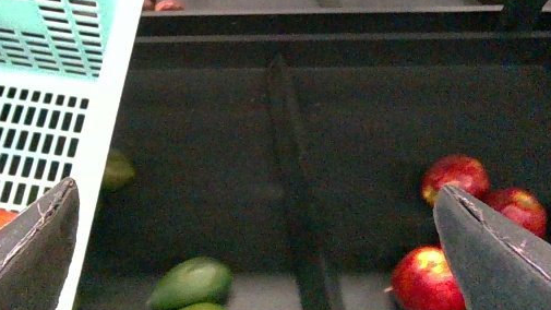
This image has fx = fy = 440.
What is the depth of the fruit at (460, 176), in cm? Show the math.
Real size ≈ 8.2 cm
Opposite edges: (423, 183), (485, 173)
Size in the image = √((485 − 423)² + (183 − 173)²) = 63 px
Depth = focal length × real size ÷ size in the image = 440 × 8.2 ÷ 63 = 57.3 cm
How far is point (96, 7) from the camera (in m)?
0.382
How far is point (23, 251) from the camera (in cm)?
7.6
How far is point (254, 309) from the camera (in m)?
0.492
